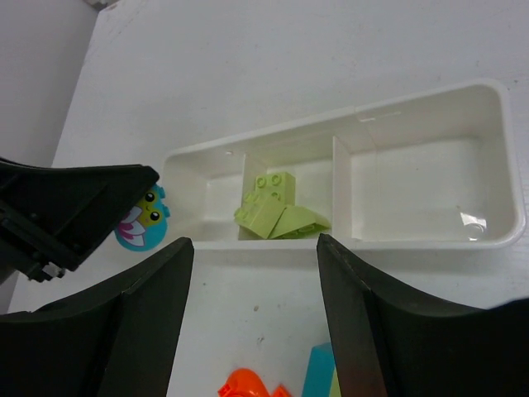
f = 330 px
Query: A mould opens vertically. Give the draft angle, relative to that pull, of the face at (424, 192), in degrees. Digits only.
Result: 89
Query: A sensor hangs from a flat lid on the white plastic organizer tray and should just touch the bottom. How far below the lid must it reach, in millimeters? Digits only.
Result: 57
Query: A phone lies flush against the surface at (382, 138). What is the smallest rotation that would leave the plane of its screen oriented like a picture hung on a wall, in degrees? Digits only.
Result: 4
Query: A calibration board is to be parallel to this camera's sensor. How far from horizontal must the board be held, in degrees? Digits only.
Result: 37
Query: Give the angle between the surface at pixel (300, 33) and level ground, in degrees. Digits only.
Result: 0
